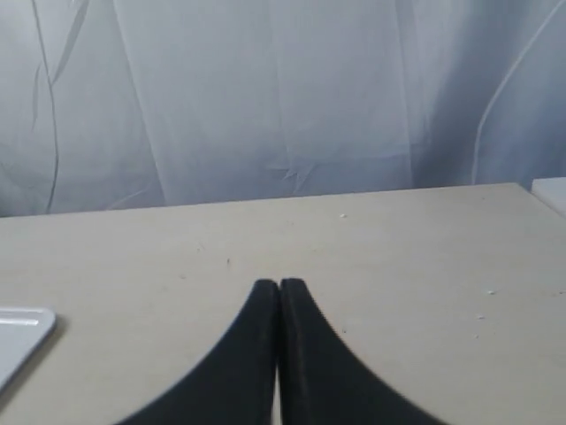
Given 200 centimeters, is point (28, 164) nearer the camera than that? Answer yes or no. yes
